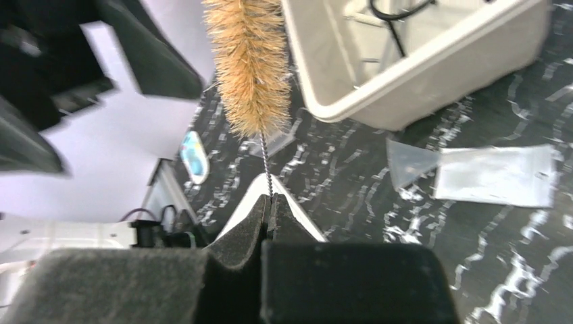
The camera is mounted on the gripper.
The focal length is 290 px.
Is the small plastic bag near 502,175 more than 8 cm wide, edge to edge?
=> no
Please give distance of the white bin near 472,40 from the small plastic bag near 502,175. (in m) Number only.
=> 0.154
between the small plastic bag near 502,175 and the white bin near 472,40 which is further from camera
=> small plastic bag
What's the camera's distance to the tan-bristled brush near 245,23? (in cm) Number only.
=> 9.3
